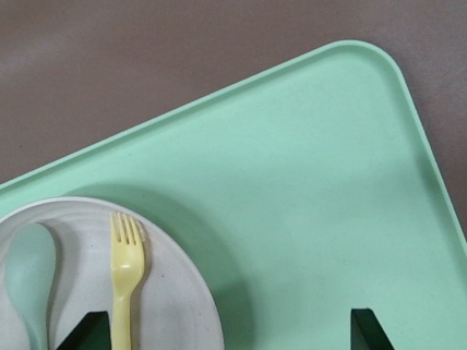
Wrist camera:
the plate located at (170, 320) sideways distance from gripper - 1.9 in to the left
remaining stroke from the gripper tips to the plate located at (170, 320) - 4.8 in
